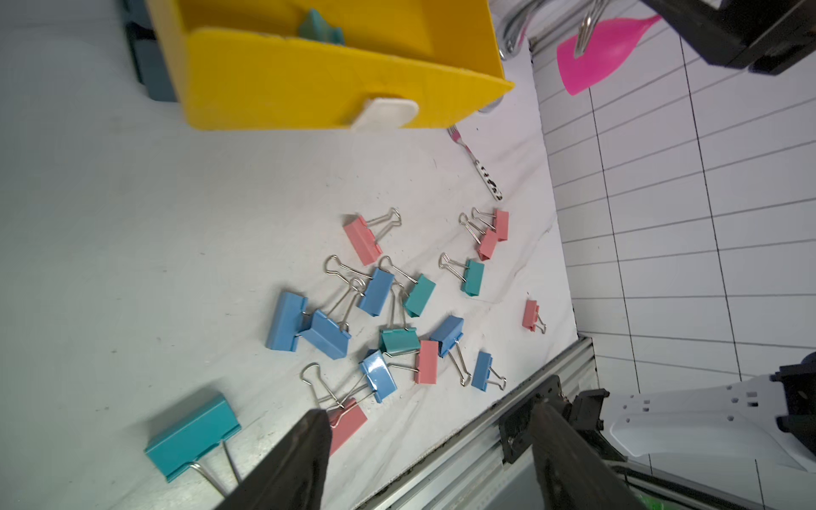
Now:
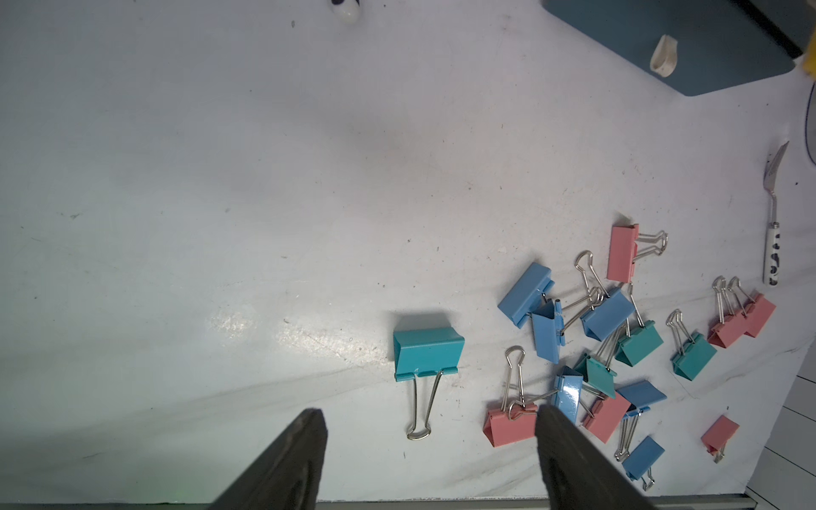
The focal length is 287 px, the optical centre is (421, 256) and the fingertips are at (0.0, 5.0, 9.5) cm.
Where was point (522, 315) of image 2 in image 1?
[290, 340]
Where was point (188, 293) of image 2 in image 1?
out of view
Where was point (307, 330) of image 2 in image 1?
out of view
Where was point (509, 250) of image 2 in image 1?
[247, 297]
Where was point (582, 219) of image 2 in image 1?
[309, 236]
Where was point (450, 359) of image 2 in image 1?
[225, 423]
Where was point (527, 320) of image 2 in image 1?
[300, 340]
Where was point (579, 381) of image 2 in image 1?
[378, 356]
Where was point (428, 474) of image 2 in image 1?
out of view
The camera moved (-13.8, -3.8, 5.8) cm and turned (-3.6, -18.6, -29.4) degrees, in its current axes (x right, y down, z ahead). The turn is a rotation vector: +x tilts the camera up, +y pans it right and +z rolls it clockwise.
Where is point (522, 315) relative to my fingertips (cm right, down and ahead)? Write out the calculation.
In image 1: (290, 340)
Lens distortion: small
Without the rotation = (290, 340) rotated by (3.6, 18.6, 29.4) degrees = (372, 269)
Shift in x = 372 − 522 = -150 px
Pixels from centre = 372 − 421 = -49 px
Depth = (focal length × move right − pixels from centre × move ahead) ÷ shift = (287 × (-13.8) − (-49) × 5.8) ÷ (-150) = (-3960.6 − (-284.2)) ÷ (-150) = -3676.4 ÷ (-150) = 24.5 cm
Right of the camera ≈ 8.6 cm
Down from the camera ≈ 4.7 cm
Offset = (right, down, depth) − fingertips = (8.6, 4.7, 24.5) − (0.0, 5.0, 9.5) = (8.6, -0.3, 15.0) cm
Would closing now pinch that exact spot? no
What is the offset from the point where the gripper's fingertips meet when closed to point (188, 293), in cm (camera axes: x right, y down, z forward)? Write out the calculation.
In image 1: out of view, so can't triangulate
Depth by eye ≈ 17.2 cm
Right of the camera ≈ -14.1 cm
Down from the camera ≈ 2.1 cm
Offset = (right, down, depth) − fingertips = (-14.1, 2.1, 17.2) − (0.0, 5.0, 9.5) = (-14.1, -2.9, 7.7) cm
Would closing now pinch that exact spot? no
